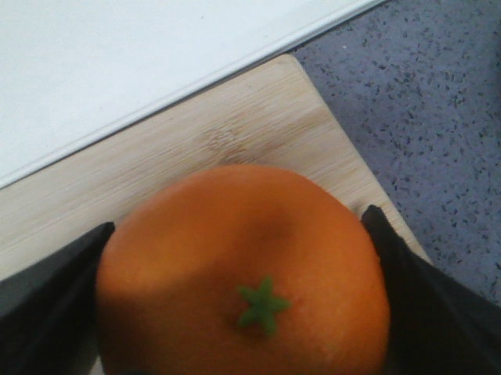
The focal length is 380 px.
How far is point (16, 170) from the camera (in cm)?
14.5
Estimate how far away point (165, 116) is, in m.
0.151
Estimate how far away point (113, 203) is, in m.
0.142
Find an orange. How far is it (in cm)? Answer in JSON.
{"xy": [230, 228], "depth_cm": 7.9}
